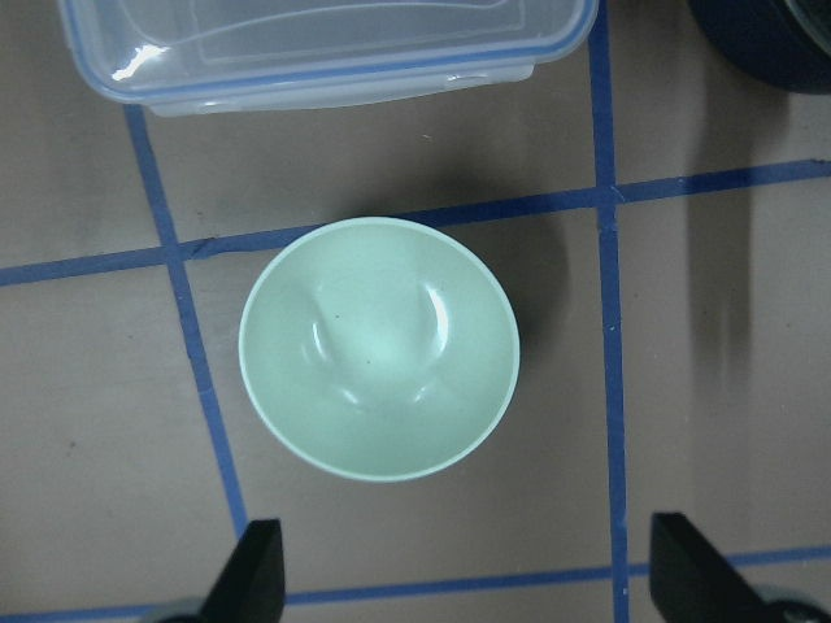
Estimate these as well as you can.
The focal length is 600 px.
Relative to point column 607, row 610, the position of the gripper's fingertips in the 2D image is higher.
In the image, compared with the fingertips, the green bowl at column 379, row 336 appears higher.
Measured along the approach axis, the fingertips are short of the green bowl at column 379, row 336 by 18.2 cm.
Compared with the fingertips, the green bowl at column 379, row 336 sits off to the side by 3.4 cm left.
